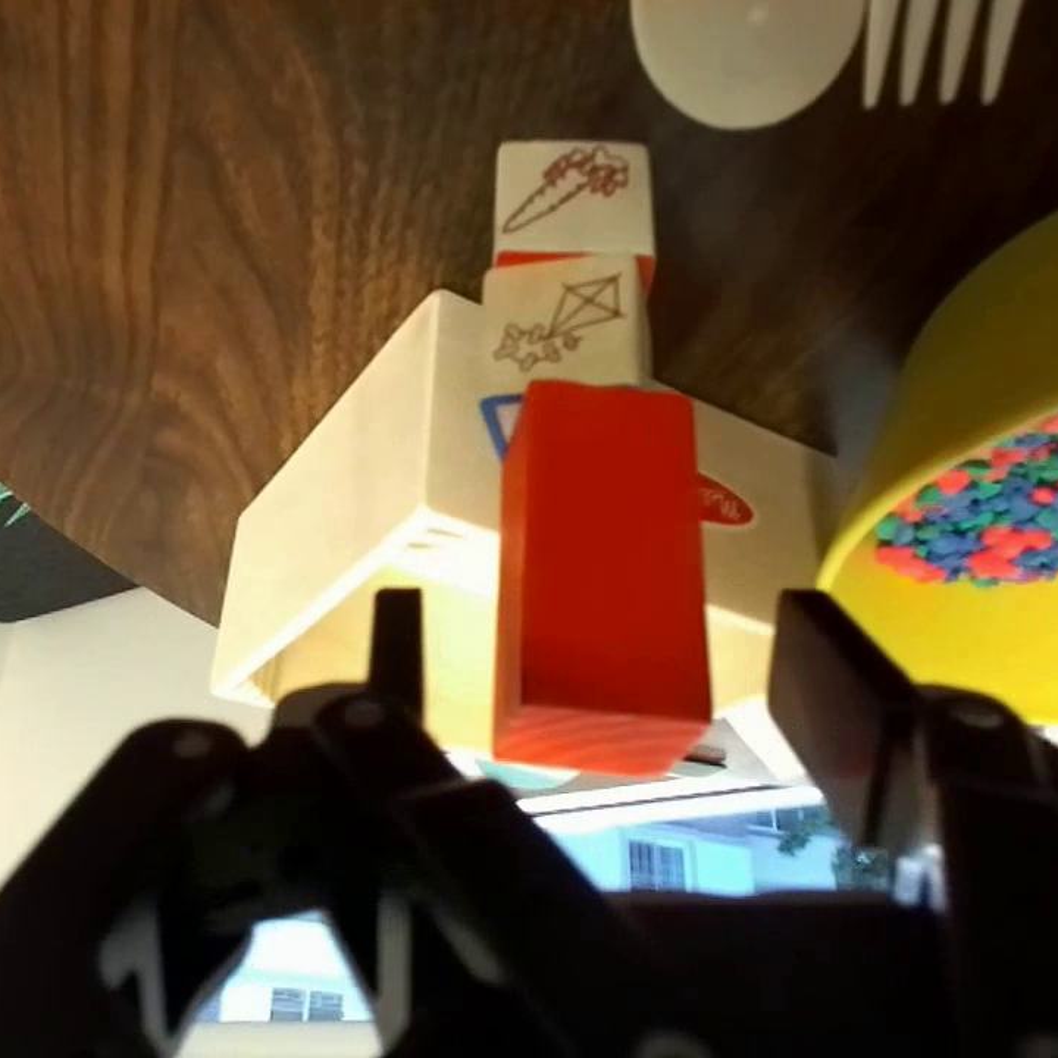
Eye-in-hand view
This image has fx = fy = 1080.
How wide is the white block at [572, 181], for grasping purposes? Around 3.0 centimetres across.
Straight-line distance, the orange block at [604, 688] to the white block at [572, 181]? Just about 10.5 centimetres.
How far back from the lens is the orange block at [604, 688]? 15.7 centimetres from the camera.
